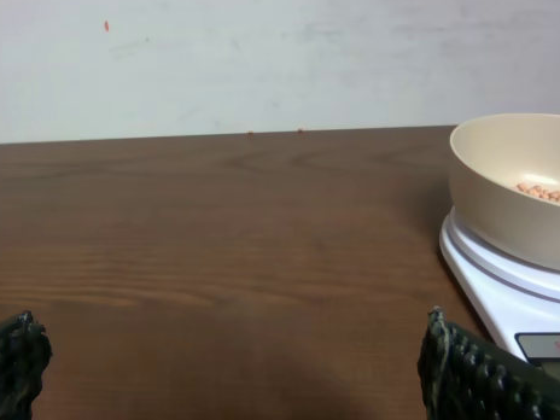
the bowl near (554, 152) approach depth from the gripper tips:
26.3 cm
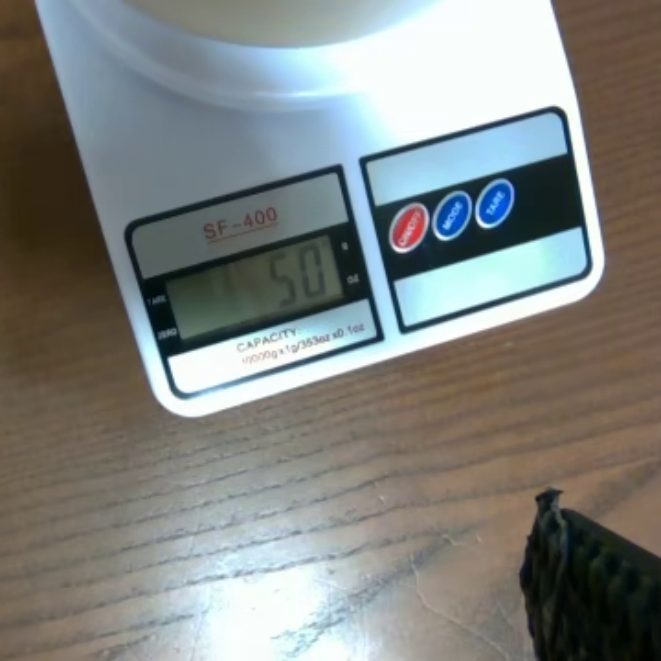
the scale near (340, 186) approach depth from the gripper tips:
10.8 cm
